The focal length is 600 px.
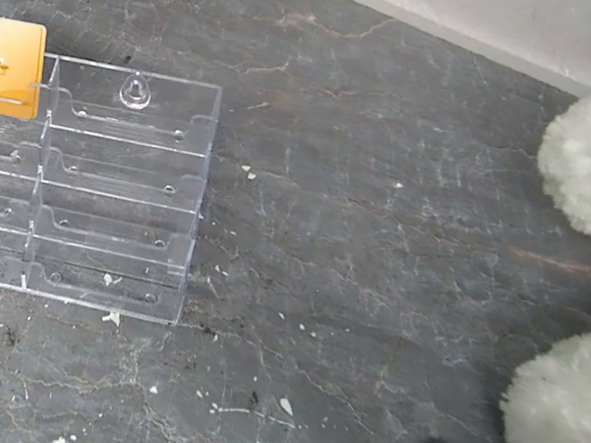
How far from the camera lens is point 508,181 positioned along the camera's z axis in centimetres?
51.2

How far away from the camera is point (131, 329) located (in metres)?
0.373

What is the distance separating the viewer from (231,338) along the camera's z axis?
0.390 m

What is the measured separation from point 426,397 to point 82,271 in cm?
21.9

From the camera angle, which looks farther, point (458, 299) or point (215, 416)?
point (458, 299)

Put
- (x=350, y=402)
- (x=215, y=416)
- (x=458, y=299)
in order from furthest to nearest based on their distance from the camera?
(x=458, y=299) > (x=350, y=402) > (x=215, y=416)

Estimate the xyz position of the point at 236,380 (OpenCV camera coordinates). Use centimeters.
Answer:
(-4.0, 8.7, 38.1)

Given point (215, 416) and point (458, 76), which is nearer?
point (215, 416)

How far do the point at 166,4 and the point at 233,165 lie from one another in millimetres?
163

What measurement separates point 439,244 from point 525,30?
8.25 inches

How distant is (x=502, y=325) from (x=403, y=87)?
18.4 centimetres

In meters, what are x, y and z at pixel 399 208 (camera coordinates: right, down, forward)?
(0.067, -0.012, 0.473)

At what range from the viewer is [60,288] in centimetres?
36.8

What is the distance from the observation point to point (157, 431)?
354 millimetres

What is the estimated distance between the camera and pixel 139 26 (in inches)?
19.08

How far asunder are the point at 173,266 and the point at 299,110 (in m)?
0.165

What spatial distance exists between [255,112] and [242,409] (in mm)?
207

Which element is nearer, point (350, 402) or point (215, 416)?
point (215, 416)

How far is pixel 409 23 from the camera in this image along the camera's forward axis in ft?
1.869

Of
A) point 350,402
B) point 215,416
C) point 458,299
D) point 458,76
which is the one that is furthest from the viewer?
point 458,76

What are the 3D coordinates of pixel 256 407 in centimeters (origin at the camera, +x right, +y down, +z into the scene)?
(-2.8, 10.0, 37.8)

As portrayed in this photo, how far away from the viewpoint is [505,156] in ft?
1.717

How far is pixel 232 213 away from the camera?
42.9 cm
